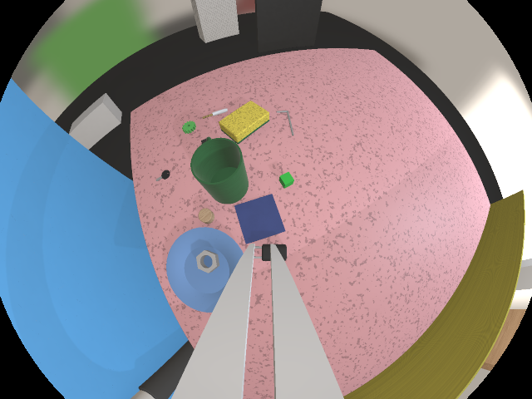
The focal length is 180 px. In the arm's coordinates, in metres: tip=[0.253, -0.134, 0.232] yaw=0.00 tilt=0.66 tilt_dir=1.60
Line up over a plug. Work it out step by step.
Plug: pixel (267, 252)
Going straight down, the gripper lands at: (264, 250)
Offset right in the image ≈ 0.004 m
Offset up in the image ≈ -0.003 m
Image right, in the arm's axes = (cos(yaw), sin(yaw)) = (cos(0.00), sin(0.00)) = (1.000, 0.000)
Image up, in the arm's axes = (-sin(yaw), cos(yaw)) = (0.000, 1.000)
Move = offset right × image right + offset up × image up = 0.004 × (1.000, 0.000) + (-0.003) × (0.000, 1.000) = (0.004, -0.003) m
Target = tip + move = (0.253, -0.134) + (0.004, -0.003) = (0.257, -0.137) m
Length of the move = √(0.004² + (-0.003)²) = 0.005 m
Lined up before moving (within 0.02 m)? 0.005 < 0.02, so yes
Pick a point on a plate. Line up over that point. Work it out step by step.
Plate: pixel (197, 281)
Going straight down, the gripper lands at: (264, 250)
Offset right in the image ≈ -0.133 m
Offset up in the image ≈ -0.072 m
Image right, in the arm's axes = (cos(yaw), sin(yaw)) = (cos(0.00), sin(0.00)) = (1.000, 0.000)
Image up, in the arm's axes = (-sin(yaw), cos(yaw)) = (0.000, 1.000)
Move = offset right × image right + offset up × image up = -0.133 × (1.000, 0.000) + (-0.072) × (0.000, 1.000) = (-0.133, -0.072) m
Target = tip + move = (0.253, -0.134) + (-0.133, -0.072) = (0.120, -0.206) m
Length of the move = √((-0.133)² + (-0.072)²) = 0.151 m
Lined up before moving (within 0.02 m)? 0.151 ≥ 0.02, so no
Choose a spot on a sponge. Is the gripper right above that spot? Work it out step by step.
Sponge: pixel (244, 121)
Going straight down, the gripper lands at: (264, 250)
Offset right in the image ≈ -0.054 m
Offset up in the image ≈ 0.282 m
Image right, in the arm's axes = (cos(yaw), sin(yaw)) = (cos(0.00), sin(0.00)) = (1.000, 0.000)
Image up, in the arm's axes = (-sin(yaw), cos(yaw)) = (0.000, 1.000)
Move = offset right × image right + offset up × image up = -0.054 × (1.000, 0.000) + 0.282 × (0.000, 1.000) = (-0.054, 0.282) m
Target = tip + move = (0.253, -0.134) + (-0.054, 0.282) = (0.199, 0.148) m
Length of the move = √((-0.054)² + 0.282²) = 0.287 m
Lined up (within 0.02 m)? 0.287 ≥ 0.02, so no
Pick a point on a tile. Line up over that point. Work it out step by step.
Tile: pixel (259, 219)
Going straight down, the gripper lands at: (264, 250)
Offset right in the image ≈ -0.012 m
Offset up in the image ≈ 0.062 m
Image right, in the arm's axes = (cos(yaw), sin(yaw)) = (cos(0.00), sin(0.00)) = (1.000, 0.000)
Image up, in the arm's axes = (-sin(yaw), cos(yaw)) = (0.000, 1.000)
Move = offset right × image right + offset up × image up = -0.012 × (1.000, 0.000) + 0.062 × (0.000, 1.000) = (-0.012, 0.062) m
Target = tip + move = (0.253, -0.134) + (-0.012, 0.062) = (0.241, -0.072) m
Length of the move = √((-0.012)² + 0.062²) = 0.063 m
Lined up before moving (within 0.02 m)? 0.063 ≥ 0.02, so no
